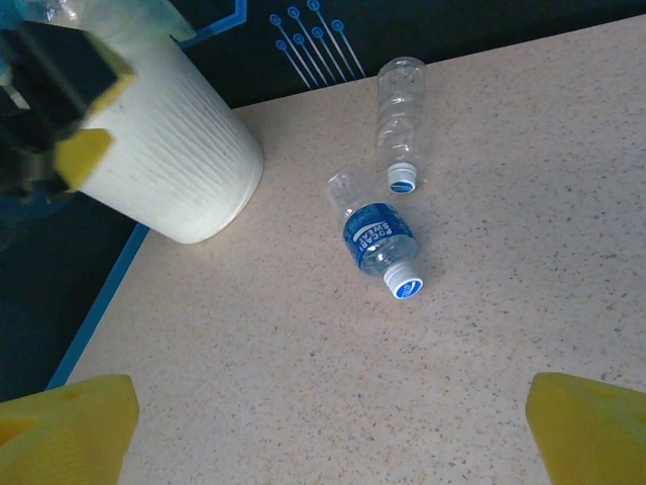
Using depth, how far is the spot at (109, 179) from the spot at (465, 80)? Give it in cm. Roughly is fine.
Answer:
Straight line: 47 cm.
Estimate how far the spot at (233, 192) lies from the spot at (341, 308) in the physical scene. Give it in cm. Roughly is fine.
Answer:
Around 27 cm, point to point.
Do you think the spot at (281, 108) or the spot at (109, 179) is closer to the camera?
Answer:
The spot at (109, 179), I think.
Let me know whether the spot at (465, 80) is farther from the camera than 27 cm. Yes or no?
Answer:
Yes
Compute the depth of the spot at (325, 440) in camera coordinates. Give it in cm. Roughly is fine.
Answer:
37 cm.
Pick the farther one: the spot at (2, 135) or the spot at (341, 308).
Answer:
the spot at (341, 308)
